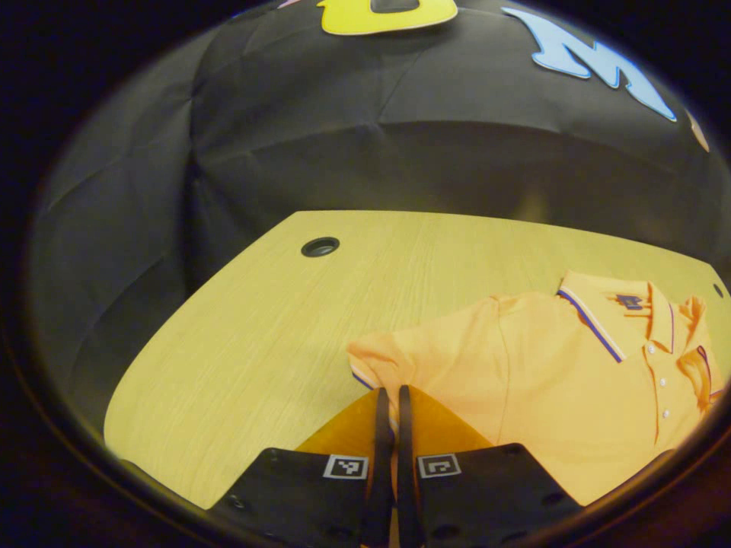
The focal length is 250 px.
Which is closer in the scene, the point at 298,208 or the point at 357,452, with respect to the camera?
the point at 357,452

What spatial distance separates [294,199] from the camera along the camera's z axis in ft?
1.681

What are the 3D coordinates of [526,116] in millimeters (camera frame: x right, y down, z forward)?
(237, -286, 237)

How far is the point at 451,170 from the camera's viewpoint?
1.145 ft

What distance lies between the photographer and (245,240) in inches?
25.89

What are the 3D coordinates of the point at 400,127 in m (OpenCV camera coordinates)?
(0.050, -0.280, 0.338)

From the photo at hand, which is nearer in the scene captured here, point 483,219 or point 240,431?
point 240,431

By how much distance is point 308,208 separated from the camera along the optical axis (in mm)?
513

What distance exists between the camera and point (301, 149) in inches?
16.93

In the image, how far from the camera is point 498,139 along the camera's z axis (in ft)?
0.932

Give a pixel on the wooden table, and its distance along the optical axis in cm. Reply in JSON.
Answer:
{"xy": [247, 342], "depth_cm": 19.3}

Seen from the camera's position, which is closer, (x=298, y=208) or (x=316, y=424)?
(x=316, y=424)

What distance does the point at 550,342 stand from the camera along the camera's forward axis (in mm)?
145

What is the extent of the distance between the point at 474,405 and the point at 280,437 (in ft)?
0.420

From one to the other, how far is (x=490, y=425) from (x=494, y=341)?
76 millimetres

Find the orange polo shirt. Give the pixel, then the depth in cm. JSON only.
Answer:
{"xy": [560, 380], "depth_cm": 11.6}

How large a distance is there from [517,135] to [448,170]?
0.460 ft

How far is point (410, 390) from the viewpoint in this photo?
0.417ft

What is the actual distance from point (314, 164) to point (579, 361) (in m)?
0.535
